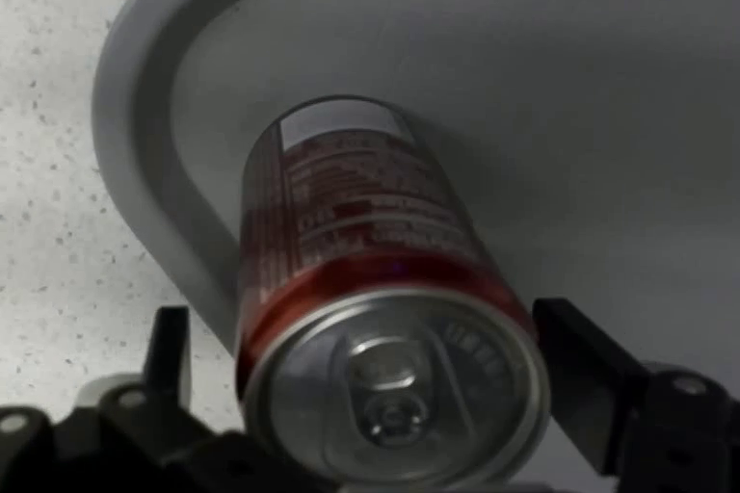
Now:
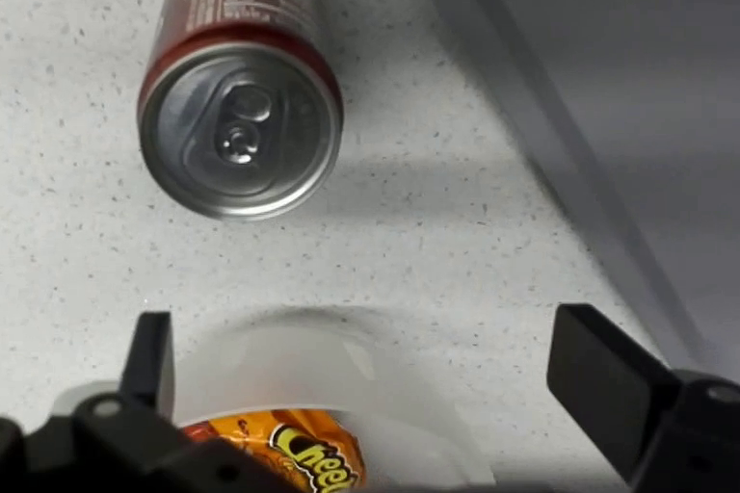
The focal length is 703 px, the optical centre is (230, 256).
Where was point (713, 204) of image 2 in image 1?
out of view
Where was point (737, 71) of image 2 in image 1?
[558, 436]
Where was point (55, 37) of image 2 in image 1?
out of view
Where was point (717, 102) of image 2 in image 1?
[541, 461]
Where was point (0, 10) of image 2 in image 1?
out of view
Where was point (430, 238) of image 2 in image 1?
out of view
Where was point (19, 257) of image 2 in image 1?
out of view
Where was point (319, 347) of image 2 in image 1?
out of view
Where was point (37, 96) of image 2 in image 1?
out of view
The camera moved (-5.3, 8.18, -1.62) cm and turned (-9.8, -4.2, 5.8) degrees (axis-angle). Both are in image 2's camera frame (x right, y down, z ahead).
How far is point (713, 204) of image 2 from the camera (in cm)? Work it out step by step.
In image 1: out of view, so can't triangulate
Depth: about 31.8 cm
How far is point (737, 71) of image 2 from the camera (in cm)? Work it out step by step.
In image 1: (558, 436)
Lens distortion: small
With the camera's turn undone = (558, 436) rotated by (9.8, 4.2, -5.8) degrees = (625, 280)
Shift in y = 280 - 71 = 209 px
Pixels from centre = 280 - 256 = 24 px
Depth = (focal length * move down - pixels from centre * move ahead) / shift = (703 * 8.18 - 24 * (-1.62)) / 209 = (5750.54 - (-38.88)) / 209 = 5789.42 / 209 = 27.7 cm
